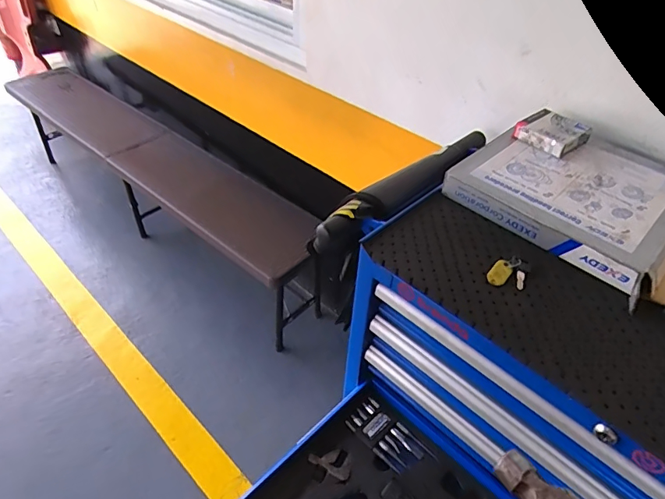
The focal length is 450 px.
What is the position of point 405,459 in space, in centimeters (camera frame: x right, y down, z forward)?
(11.6, 33.6, 72.4)

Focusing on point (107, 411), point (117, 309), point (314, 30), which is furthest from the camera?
point (117, 309)

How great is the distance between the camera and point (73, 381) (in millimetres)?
1479

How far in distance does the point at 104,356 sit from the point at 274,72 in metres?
1.100

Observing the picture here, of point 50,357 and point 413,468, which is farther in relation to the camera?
point 50,357

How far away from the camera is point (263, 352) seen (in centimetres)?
160.6

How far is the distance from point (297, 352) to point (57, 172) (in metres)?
1.598

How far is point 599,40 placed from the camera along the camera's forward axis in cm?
72.2

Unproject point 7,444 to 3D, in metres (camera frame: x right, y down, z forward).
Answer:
(-0.977, 0.587, 1.359)

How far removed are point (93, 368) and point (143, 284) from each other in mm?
375

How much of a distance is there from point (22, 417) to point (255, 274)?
0.877 metres

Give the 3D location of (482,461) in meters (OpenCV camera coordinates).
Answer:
(0.229, 0.323, 0.690)

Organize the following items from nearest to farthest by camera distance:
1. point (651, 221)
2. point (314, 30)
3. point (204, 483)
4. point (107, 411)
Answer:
point (651, 221) → point (314, 30) → point (204, 483) → point (107, 411)

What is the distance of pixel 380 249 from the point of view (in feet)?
1.922

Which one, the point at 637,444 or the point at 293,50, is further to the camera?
the point at 293,50

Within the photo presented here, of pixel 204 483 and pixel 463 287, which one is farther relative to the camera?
pixel 204 483

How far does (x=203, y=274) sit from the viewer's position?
1.811m

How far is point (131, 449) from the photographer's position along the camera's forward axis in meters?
1.336

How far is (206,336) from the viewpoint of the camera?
1624mm

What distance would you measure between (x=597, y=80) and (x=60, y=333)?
174.8 cm

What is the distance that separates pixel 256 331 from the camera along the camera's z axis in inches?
65.69

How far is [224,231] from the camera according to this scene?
1.706 m

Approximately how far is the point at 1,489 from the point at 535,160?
1.617 meters
